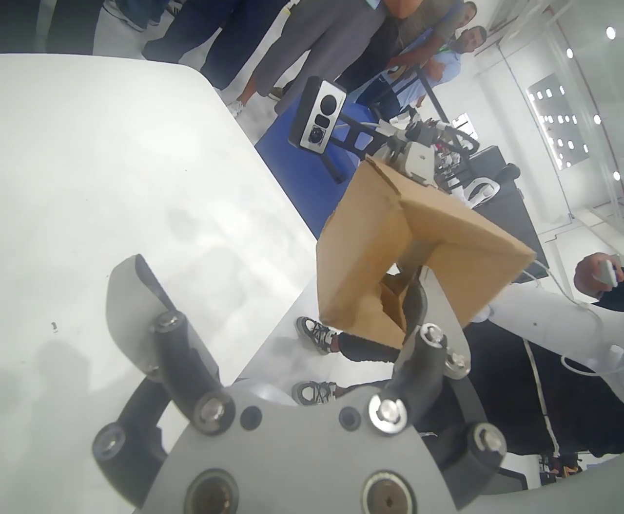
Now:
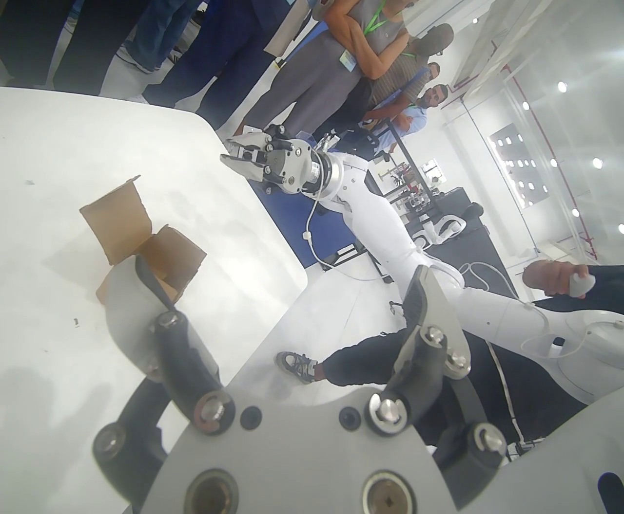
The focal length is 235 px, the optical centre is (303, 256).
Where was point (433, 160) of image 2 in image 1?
[464, 115]
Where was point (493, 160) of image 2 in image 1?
[530, 115]
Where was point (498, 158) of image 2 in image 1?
[537, 113]
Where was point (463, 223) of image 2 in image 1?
[496, 186]
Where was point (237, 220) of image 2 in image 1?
[245, 192]
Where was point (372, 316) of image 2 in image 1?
hidden
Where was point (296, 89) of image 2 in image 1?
[309, 35]
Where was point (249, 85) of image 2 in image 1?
[257, 34]
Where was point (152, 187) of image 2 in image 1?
[146, 158]
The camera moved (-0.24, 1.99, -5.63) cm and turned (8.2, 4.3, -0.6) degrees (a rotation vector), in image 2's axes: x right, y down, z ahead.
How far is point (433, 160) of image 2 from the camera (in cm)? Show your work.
In image 1: (464, 115)
Lens distortion: too large to triangulate
Estimated depth ≈ 571.1 cm
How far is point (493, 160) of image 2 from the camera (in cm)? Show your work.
In image 1: (530, 115)
Lens distortion: too large to triangulate
Estimated depth ≈ 522.5 cm
